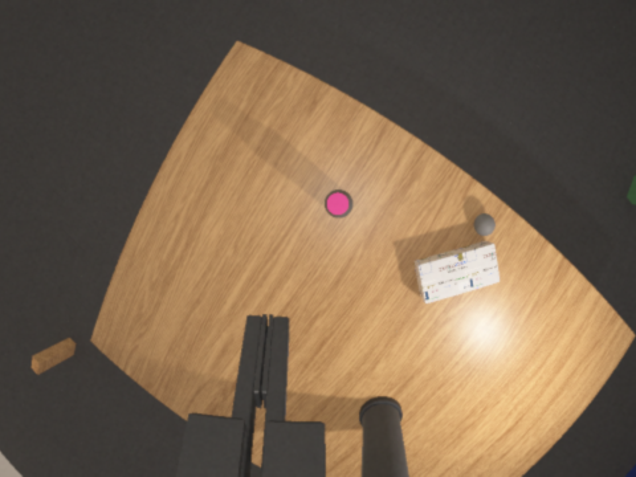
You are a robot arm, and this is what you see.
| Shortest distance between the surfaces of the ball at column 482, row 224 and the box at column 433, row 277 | 1.3 cm |
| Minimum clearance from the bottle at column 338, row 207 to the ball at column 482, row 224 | 21.9 cm |
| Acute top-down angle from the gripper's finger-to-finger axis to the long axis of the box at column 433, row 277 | 17° |
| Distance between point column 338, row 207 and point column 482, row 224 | 26.2 cm |
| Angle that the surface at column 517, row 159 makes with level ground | 0° |
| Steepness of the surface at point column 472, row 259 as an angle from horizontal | 1° |
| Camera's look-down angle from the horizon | 81° |
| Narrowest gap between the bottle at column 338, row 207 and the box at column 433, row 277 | 14.4 cm |
